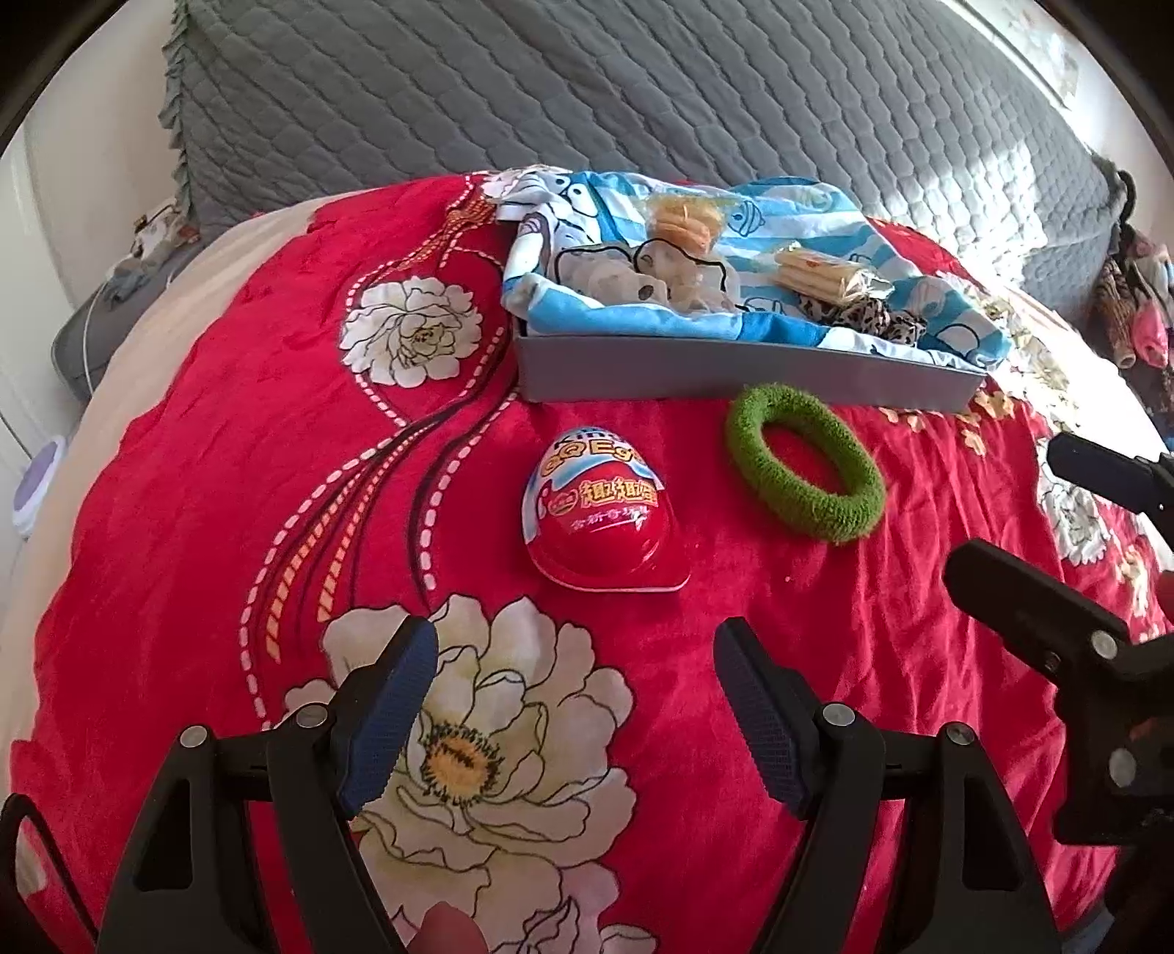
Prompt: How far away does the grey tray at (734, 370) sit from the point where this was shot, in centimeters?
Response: 20.3

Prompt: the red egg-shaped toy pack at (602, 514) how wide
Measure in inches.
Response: 2.1

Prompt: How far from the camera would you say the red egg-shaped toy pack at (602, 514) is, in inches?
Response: 5.6

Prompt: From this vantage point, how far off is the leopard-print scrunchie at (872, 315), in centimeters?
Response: 21.7

